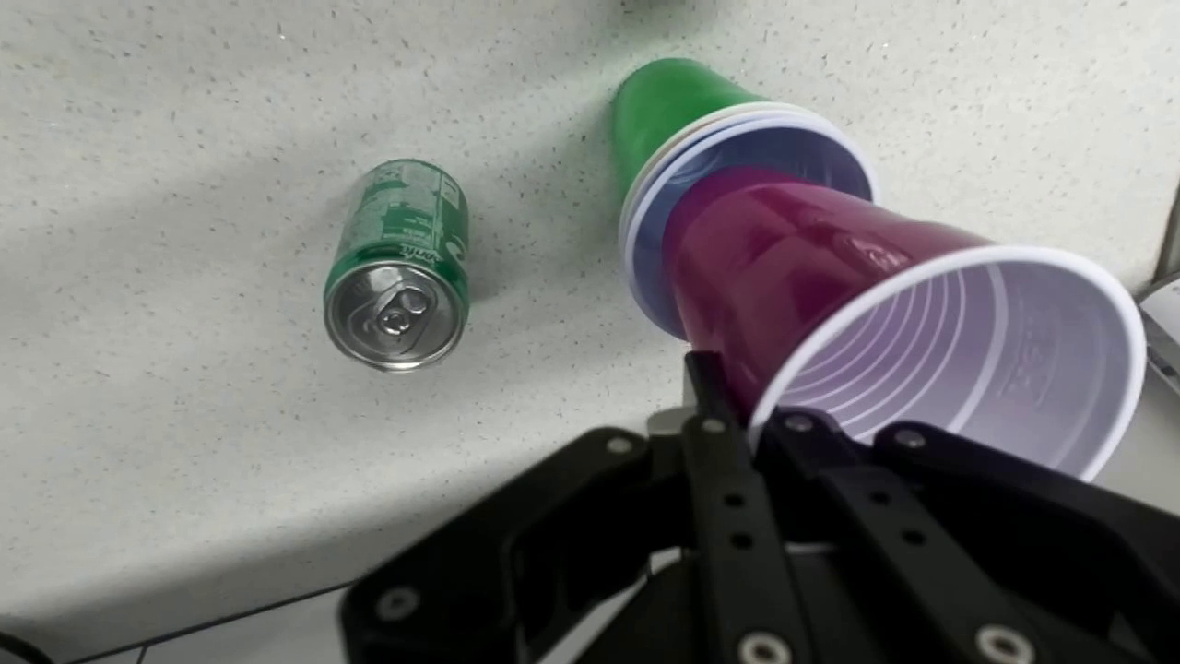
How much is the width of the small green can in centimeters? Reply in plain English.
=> I'd put it at 5.1cm.
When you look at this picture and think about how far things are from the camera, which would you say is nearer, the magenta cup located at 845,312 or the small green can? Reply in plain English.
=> The magenta cup is nearer the lens.
